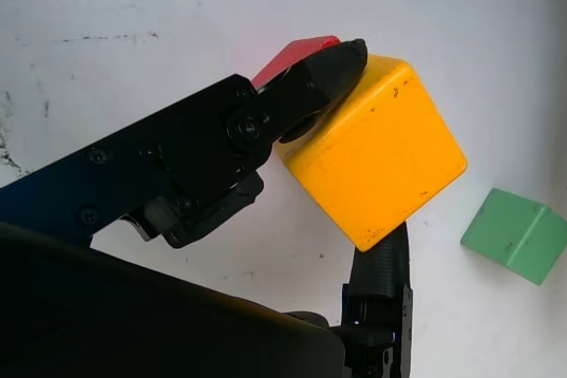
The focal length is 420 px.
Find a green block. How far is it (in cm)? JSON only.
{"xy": [514, 230], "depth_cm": 28.4}
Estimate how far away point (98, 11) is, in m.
0.183
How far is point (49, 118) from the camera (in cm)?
19.0
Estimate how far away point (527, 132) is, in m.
0.308
